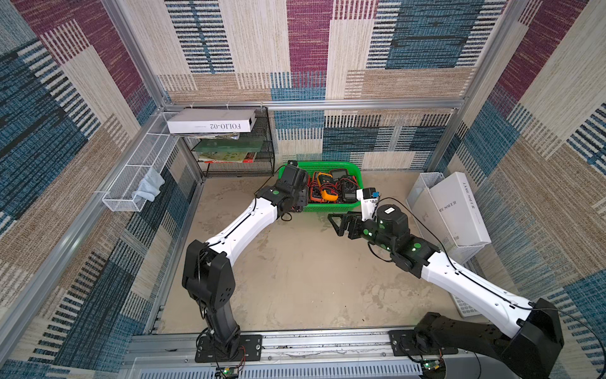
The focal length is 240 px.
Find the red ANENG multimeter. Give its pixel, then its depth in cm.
(336, 174), 109.2 cm
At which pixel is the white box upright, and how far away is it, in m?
(455, 201), 0.851 m
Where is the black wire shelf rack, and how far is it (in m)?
(265, 162), 1.030 m
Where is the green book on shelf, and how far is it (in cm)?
(224, 149), 94.8 cm
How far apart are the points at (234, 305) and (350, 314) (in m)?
0.399
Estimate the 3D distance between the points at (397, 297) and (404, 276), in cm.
8.7
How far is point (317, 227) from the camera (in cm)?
105.2
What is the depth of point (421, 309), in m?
0.823
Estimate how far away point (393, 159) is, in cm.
122.2
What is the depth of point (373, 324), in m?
0.786
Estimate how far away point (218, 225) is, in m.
1.048
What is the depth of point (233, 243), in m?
0.492
